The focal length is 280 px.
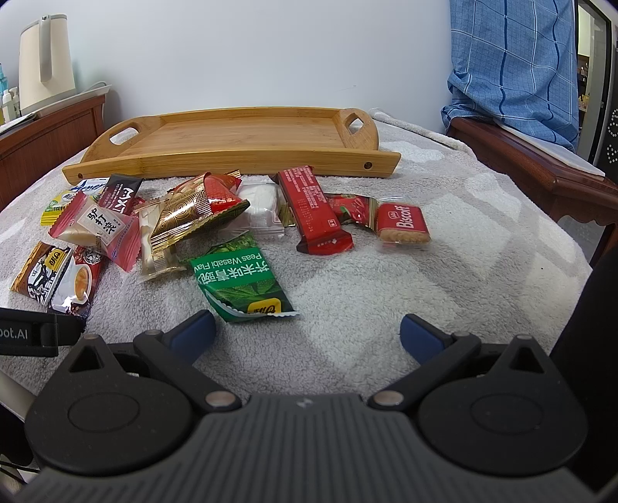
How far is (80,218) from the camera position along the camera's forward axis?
0.153 m

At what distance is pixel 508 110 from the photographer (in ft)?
1.717

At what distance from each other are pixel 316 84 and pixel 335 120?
30.2cm

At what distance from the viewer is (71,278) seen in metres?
0.153

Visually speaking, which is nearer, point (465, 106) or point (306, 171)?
point (306, 171)

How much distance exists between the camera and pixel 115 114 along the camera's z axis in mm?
664

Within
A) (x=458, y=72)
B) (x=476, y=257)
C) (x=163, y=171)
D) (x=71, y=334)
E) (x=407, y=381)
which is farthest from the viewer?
(x=458, y=72)

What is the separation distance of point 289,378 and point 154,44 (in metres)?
0.844

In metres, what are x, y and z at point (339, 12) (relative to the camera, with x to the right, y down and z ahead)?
(0.083, -0.572, 0.532)

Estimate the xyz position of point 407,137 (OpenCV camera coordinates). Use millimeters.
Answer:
(173, -183, 444)

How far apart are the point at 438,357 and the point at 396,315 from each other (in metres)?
0.086

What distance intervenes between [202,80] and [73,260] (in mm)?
659

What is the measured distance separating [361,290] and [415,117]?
2.292ft

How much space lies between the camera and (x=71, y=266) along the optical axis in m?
0.159

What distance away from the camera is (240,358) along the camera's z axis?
0.441 feet

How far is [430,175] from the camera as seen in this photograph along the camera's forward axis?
0.287 meters

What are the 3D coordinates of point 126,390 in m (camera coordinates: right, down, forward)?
(-0.042, 0.034, 0.052)

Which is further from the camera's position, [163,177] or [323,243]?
[163,177]

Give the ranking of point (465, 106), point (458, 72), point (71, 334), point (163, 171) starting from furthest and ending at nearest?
point (465, 106) > point (458, 72) > point (163, 171) > point (71, 334)

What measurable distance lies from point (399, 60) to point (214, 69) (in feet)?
1.568

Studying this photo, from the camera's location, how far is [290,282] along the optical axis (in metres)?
0.170

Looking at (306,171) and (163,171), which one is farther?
(163,171)

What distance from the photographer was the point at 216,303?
5.57 inches
